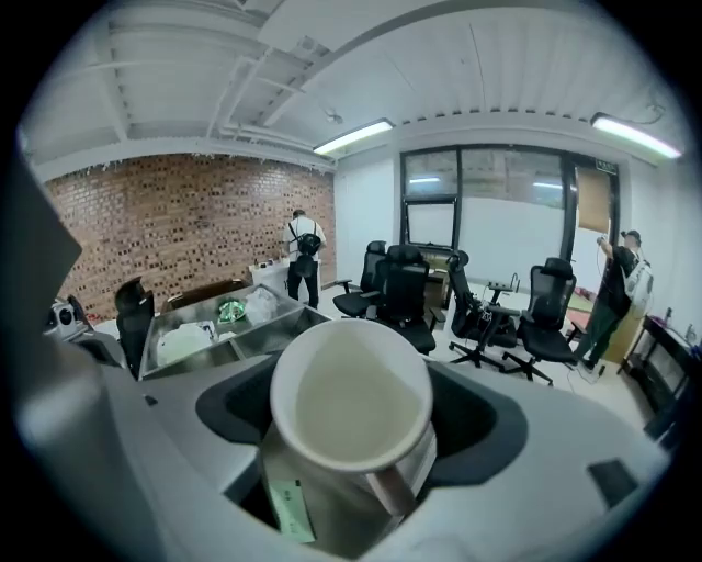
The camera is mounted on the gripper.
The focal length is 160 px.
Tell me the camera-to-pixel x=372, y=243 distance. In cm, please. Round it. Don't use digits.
two hundred two centimetres
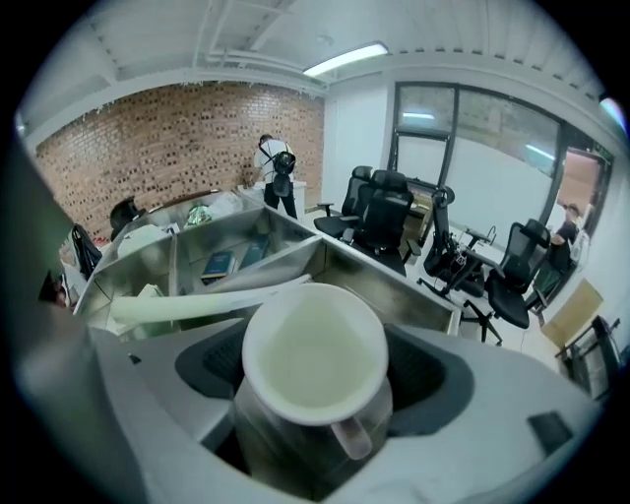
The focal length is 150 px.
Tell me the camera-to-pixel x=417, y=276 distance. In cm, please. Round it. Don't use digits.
one hundred sixty-four centimetres
